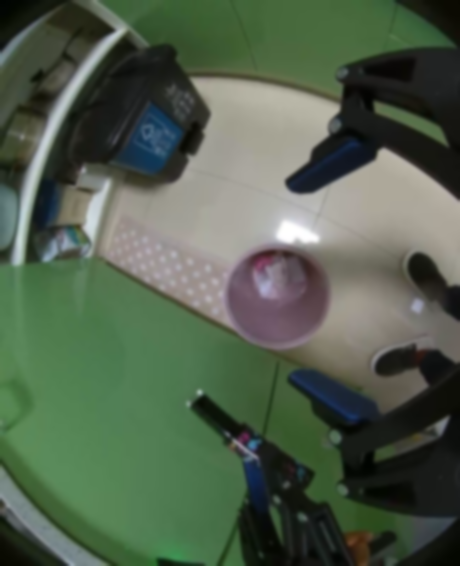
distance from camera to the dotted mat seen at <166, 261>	80 cm
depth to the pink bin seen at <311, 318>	45 cm
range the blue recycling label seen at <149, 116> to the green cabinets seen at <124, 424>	67 cm
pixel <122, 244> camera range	84 cm
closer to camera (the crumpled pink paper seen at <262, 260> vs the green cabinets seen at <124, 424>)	the green cabinets
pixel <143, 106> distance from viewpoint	37 cm
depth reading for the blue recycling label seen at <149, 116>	42 cm
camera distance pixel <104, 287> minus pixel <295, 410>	20 cm
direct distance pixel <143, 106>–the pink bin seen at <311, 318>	65 cm
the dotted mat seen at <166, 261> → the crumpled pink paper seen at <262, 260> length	40 cm
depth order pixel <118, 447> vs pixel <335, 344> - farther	pixel <335, 344>
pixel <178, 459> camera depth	23 cm
